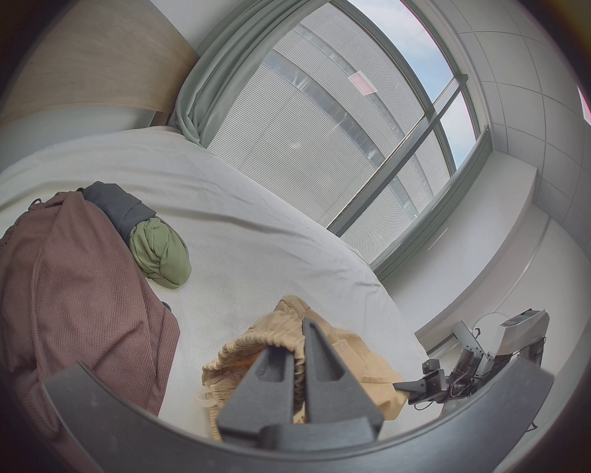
Of the pair point (306, 327) and point (354, 236), the one farther out is point (354, 236).
Point (316, 204) and point (171, 170) differ in depth, and the closer of them is point (171, 170).
Of point (408, 270) and point (254, 202), the camera is farther from point (408, 270).
As the crow flies, point (306, 327) to point (408, 270) is 2.23 m.
Judging by eye, point (346, 175) is 1.33 m from the camera.
